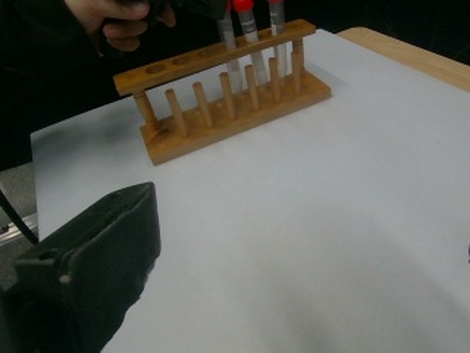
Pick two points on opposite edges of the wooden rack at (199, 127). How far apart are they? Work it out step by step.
Actual span ≈ 10.3 cm
Edges: (211, 46), (240, 131)
Apparent span = √((240 - 211)² + (131 - 46)²) = 90 px
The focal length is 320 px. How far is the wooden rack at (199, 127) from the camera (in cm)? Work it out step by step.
Depth = focal length × actual span / apparent span = 320 × 10.3 / 90 = 36.6 cm
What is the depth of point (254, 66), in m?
0.40
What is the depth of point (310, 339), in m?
0.21
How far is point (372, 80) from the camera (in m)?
0.45
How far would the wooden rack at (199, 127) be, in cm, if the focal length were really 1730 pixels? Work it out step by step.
Depth = focal length × actual span / apparent span = 1730 × 10.3 / 90 = 198.0 cm
